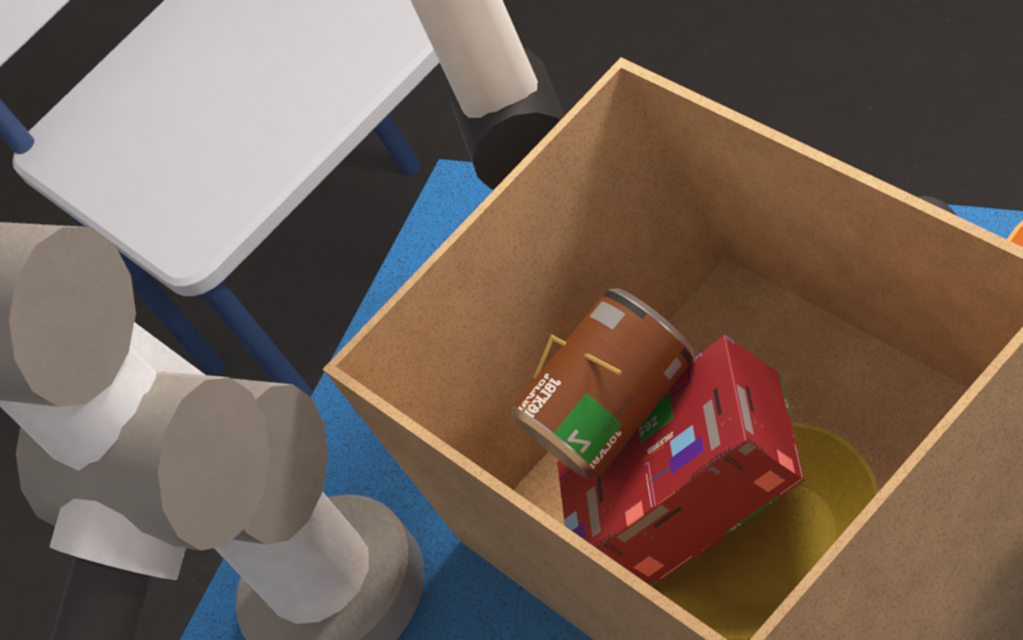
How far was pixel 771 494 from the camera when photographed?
1489mm

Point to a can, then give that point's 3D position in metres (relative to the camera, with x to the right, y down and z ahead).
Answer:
(593, 395), at (0.053, 0.049, 1.494)

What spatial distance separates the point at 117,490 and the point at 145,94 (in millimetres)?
1346

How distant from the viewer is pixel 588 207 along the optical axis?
1.618 meters

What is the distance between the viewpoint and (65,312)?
4.414 feet

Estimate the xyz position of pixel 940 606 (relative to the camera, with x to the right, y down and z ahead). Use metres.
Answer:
(0.254, 0.170, 1.364)

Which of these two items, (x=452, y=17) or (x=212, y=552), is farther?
(x=212, y=552)

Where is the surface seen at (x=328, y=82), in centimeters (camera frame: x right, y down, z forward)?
(-20.2, -26.4, 255.1)

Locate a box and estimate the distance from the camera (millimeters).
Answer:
(690,466), 1481 millimeters

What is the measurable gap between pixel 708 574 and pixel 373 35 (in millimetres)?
1153

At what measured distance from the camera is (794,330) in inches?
65.62

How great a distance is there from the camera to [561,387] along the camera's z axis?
149.9 cm

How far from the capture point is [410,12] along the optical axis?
2.565 meters

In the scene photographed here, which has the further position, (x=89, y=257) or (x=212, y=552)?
(x=212, y=552)

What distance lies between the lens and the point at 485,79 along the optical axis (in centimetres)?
160.5

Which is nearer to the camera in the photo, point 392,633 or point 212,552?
point 392,633

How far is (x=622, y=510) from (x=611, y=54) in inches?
64.96

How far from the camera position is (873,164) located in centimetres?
277.7

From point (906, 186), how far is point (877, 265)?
124.4cm
